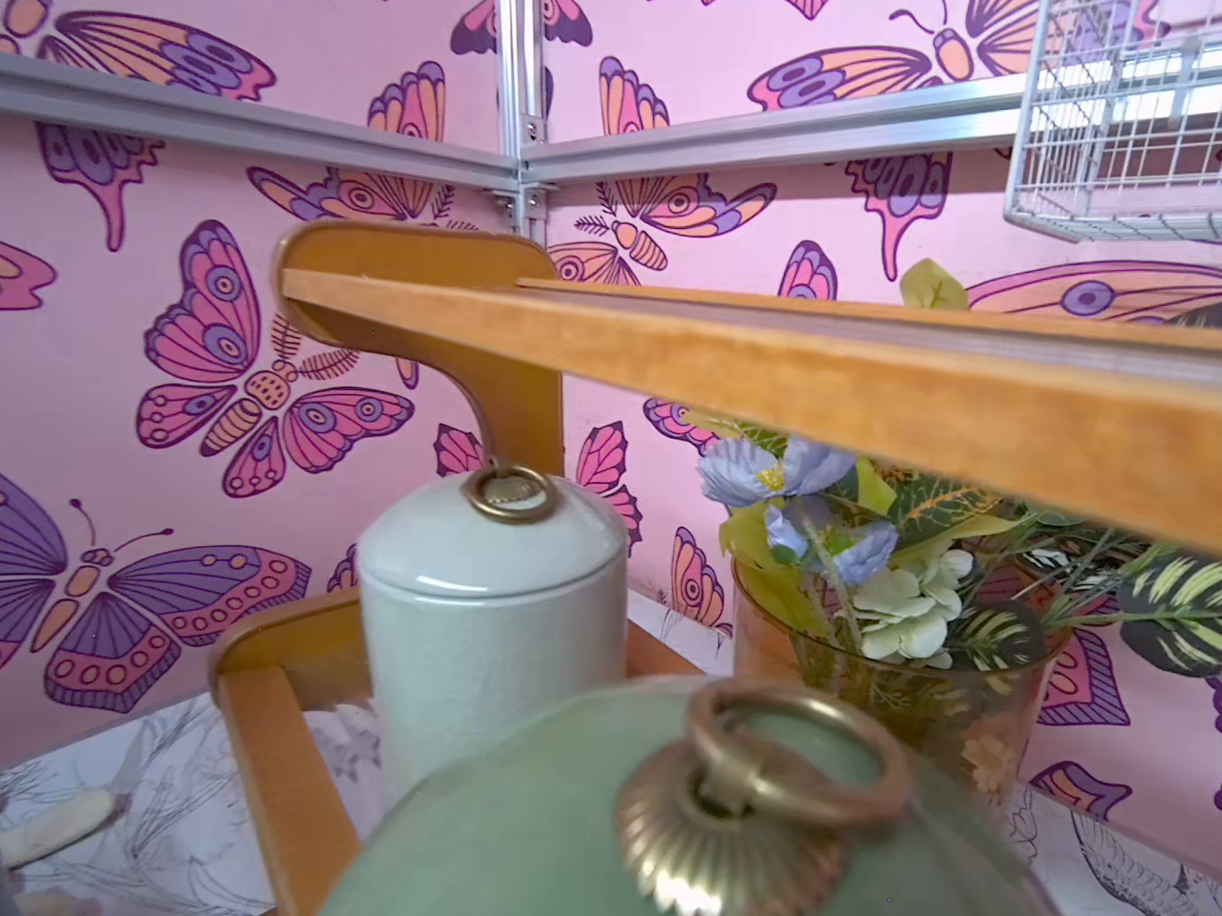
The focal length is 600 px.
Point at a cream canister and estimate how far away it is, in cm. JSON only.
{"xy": [494, 614], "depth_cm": 14.7}
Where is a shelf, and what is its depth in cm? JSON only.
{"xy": [957, 391], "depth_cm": 4.6}
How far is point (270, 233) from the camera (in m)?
0.498
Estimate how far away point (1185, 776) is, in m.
0.383
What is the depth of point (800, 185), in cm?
47.3
